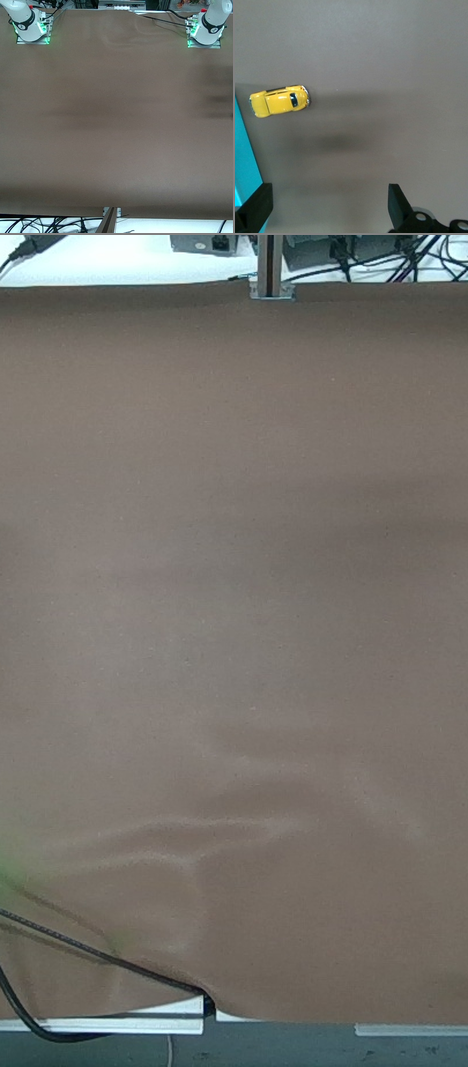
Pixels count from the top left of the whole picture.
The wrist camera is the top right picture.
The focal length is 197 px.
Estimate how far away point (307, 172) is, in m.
0.43
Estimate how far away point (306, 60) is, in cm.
36.2
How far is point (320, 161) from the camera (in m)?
0.42
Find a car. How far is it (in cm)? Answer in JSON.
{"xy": [279, 102], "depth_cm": 35.3}
